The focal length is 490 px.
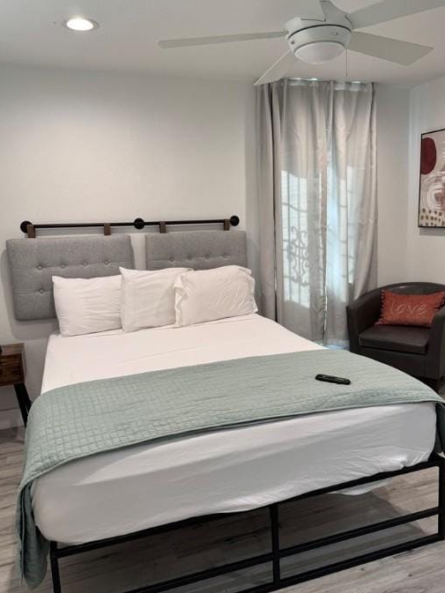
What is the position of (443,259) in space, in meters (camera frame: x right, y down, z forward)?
(1.93, -0.32, 4.28)

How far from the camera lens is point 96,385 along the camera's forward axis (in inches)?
88.5

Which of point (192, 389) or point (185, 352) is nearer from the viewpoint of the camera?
point (192, 389)

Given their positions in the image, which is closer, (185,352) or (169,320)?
(185,352)

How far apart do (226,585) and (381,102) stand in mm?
4026

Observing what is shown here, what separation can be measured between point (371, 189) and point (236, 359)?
8.38ft

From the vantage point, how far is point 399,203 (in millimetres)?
4612

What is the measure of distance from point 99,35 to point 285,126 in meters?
1.71

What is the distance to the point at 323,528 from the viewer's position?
2.32 metres

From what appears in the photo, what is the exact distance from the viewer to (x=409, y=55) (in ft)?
7.65

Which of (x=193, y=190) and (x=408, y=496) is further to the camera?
(x=193, y=190)

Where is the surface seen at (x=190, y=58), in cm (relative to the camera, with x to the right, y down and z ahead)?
(-22, -161, 334)

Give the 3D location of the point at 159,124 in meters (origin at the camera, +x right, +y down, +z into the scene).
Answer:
(-0.48, -1.32, 3.77)

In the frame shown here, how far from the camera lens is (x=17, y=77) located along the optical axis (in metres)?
3.38

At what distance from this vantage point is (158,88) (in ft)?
12.2

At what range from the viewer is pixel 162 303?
3411 millimetres

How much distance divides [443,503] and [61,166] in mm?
3144

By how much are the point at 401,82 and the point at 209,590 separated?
4098 millimetres

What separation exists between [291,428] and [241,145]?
2.73 metres

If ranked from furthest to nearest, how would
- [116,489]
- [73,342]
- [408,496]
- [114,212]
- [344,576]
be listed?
[114,212] → [73,342] → [408,496] → [344,576] → [116,489]

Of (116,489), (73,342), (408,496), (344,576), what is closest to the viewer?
(116,489)

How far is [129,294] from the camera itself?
133 inches

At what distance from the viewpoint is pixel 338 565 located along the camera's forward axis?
6.71 ft
